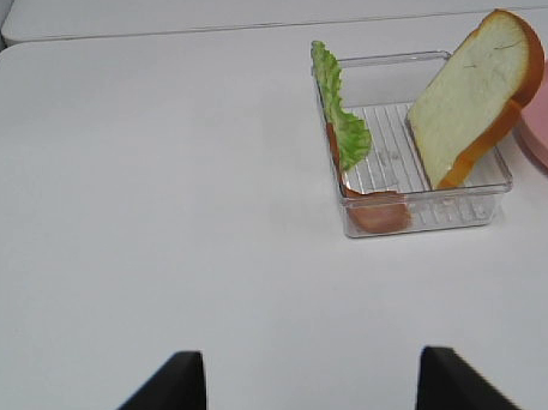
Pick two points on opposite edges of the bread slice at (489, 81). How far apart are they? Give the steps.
True size: about 13.5 cm
Opposite edges: (423, 165), (531, 29)
Size in pixels = sqrt((531 - 423)^2 + (165 - 29)^2) = 174 px
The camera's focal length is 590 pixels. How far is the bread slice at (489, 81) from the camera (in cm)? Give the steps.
Depth = focal length * true size / size in pixels = 590 * 13.5 / 174 = 45.8 cm
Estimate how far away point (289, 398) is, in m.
0.389
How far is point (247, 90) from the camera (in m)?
0.618
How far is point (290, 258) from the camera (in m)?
0.468
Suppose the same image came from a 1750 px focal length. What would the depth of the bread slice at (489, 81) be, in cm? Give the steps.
Depth = focal length * true size / size in pixels = 1750 * 13.5 / 174 = 135.8 cm
